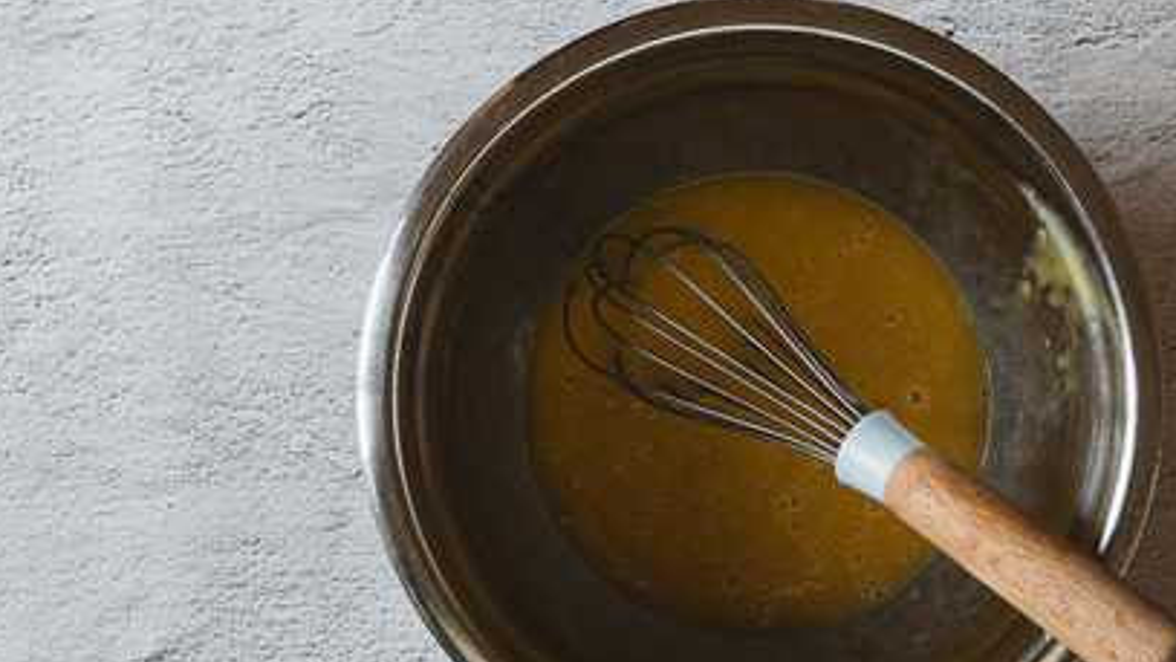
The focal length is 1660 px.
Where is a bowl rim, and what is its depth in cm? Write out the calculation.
Pixel: (443, 198)
Opposite edges: (379, 521), (1119, 226)
Size in pixels = √((1119 − 379)² + (521 − 226)²) = 797 px
Physical size ≈ 22.9 cm
Distance = focal length × physical size / size in pixels = 1660 × 22.9 / 797 = 47.7 cm
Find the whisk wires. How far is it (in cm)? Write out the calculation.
Pixel: (709, 339)
Opposite edges: (590, 261), (848, 432)
Size in pixels = √((848 − 590)² + (432 − 261)²) = 310 px
Physical size ≈ 10.3 cm
Distance = focal length × physical size / size in pixels = 1660 × 10.3 / 310 = 55.2 cm
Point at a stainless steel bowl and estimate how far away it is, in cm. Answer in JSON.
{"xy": [660, 143], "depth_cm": 53.5}
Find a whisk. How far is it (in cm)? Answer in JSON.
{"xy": [801, 406], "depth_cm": 54.0}
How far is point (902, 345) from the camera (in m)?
0.551
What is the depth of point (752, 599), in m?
0.549
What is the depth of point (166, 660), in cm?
57.5
